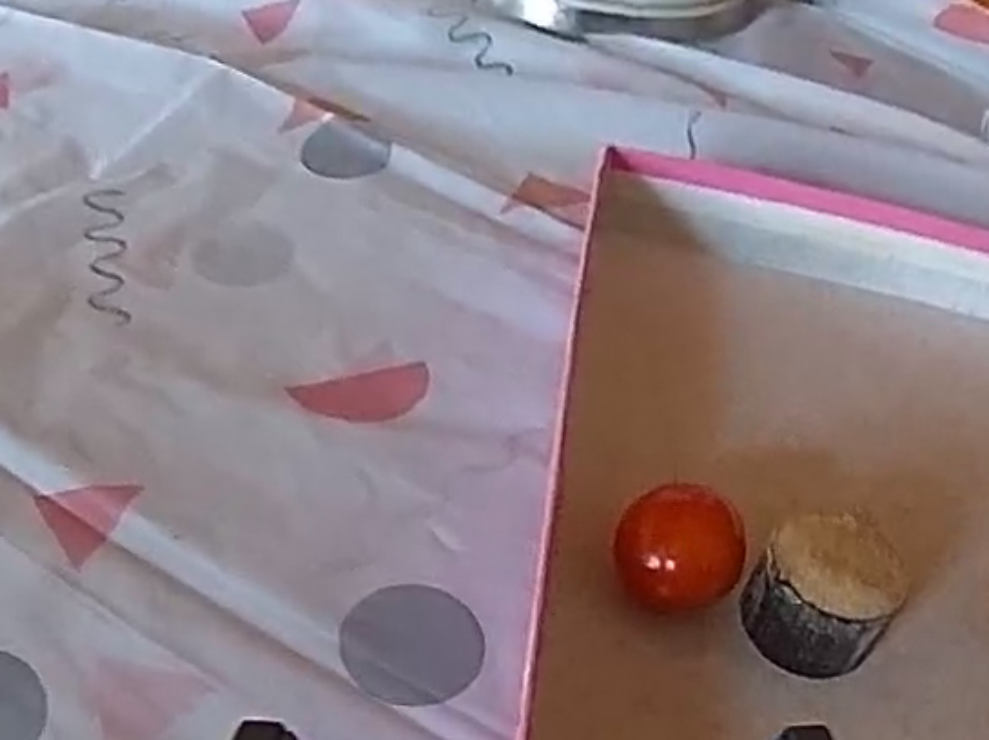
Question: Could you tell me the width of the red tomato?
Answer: My estimate is 2.8 centimeters.

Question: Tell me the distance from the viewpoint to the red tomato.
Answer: The red tomato sits about 23.7 centimeters away.

